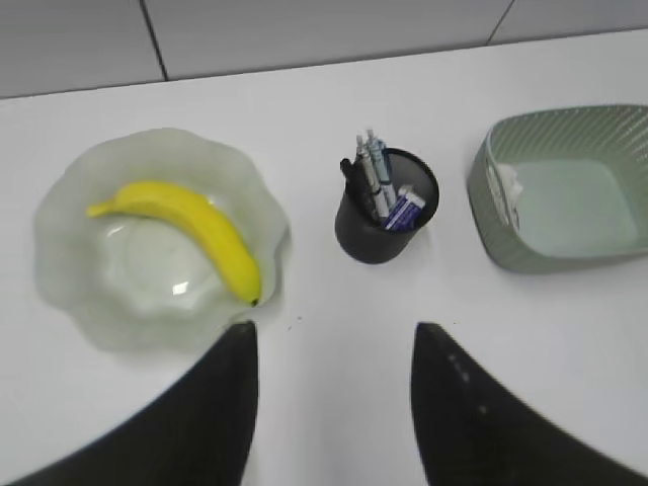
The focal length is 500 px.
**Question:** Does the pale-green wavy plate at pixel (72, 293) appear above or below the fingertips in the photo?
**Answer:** The pale-green wavy plate at pixel (72, 293) appears above the fingertips in the photo.

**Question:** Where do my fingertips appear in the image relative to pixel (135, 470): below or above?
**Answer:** The fingertips appear above pixel (135, 470) in the image.

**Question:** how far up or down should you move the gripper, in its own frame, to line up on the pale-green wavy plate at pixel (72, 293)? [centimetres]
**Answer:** Move the gripper 13.8 cm down.

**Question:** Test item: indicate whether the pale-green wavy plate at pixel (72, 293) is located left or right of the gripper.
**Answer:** It's left for the pale-green wavy plate.

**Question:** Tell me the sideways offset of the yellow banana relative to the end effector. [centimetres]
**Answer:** Maybe 12.9 cm to the left.

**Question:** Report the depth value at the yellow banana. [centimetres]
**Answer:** It's 46.9 cm away.

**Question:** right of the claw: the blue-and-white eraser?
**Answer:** Yes

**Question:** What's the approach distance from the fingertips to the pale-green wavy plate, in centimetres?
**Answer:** 28.6 cm in the pointing direction.

